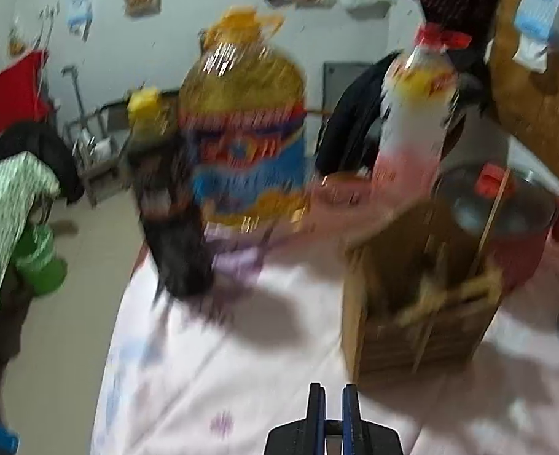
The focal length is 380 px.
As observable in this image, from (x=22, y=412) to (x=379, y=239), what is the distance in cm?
150.5

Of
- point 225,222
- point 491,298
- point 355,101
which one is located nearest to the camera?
point 491,298

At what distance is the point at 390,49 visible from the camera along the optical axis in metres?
2.153

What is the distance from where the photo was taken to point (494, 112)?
1059 mm

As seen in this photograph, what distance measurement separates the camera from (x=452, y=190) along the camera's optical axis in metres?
0.459

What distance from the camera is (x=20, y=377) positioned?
122.0cm

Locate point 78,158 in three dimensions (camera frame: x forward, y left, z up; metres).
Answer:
(2.068, 1.233, 0.470)

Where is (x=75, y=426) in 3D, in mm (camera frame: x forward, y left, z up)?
(1059, 753, -643)

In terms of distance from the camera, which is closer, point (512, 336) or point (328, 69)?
point (512, 336)

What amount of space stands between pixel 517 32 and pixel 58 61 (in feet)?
8.550

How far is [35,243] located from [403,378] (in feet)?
5.775

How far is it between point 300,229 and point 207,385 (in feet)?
0.860

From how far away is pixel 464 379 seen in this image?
1.214ft

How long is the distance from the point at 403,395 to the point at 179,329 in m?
0.286

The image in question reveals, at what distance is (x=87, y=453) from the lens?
98.3cm

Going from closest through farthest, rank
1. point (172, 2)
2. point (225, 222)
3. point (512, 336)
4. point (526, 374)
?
point (526, 374) → point (512, 336) → point (225, 222) → point (172, 2)

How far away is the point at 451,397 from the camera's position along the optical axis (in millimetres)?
356

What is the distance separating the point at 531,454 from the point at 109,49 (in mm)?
2749

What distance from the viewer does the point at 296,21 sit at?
214.8cm

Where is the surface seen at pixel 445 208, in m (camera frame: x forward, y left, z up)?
(0.317, -0.147, 0.021)

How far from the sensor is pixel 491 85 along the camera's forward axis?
3.452ft

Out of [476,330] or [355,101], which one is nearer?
[476,330]

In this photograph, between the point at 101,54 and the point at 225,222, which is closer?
the point at 225,222
